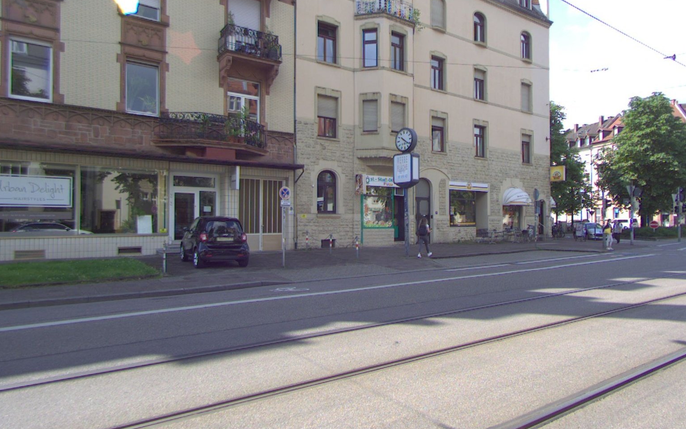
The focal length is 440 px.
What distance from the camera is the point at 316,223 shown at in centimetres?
2056

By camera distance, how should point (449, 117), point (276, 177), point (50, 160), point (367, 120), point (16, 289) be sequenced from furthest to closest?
point (449, 117)
point (367, 120)
point (276, 177)
point (50, 160)
point (16, 289)

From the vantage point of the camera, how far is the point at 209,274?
11641 mm

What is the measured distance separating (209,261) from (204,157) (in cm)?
451

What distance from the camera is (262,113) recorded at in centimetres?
1907

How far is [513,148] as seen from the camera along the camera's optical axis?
2988 centimetres

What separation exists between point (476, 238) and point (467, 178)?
141 inches

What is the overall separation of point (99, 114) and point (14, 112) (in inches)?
96.6

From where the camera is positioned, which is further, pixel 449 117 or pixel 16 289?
pixel 449 117

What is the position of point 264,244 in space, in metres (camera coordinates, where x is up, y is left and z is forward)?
(-1.25, 3.48, 19.37)

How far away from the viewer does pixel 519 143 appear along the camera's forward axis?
30.9 m

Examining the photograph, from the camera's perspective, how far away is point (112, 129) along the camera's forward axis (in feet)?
51.4

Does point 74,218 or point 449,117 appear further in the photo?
point 449,117

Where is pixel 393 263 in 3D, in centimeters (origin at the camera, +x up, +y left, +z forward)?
(-165, -178, 1554)

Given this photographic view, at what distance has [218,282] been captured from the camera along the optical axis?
1082 centimetres

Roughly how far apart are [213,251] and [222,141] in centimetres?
539

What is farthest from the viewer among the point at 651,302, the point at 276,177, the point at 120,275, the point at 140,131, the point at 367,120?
the point at 367,120

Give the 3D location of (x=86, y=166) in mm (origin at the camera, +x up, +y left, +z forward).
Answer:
(1663, 9268, 15751)

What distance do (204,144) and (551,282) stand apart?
12.7 meters

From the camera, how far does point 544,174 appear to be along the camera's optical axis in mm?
31983

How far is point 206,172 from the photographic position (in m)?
18.2

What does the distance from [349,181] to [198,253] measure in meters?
10.2

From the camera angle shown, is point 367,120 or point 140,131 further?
point 367,120
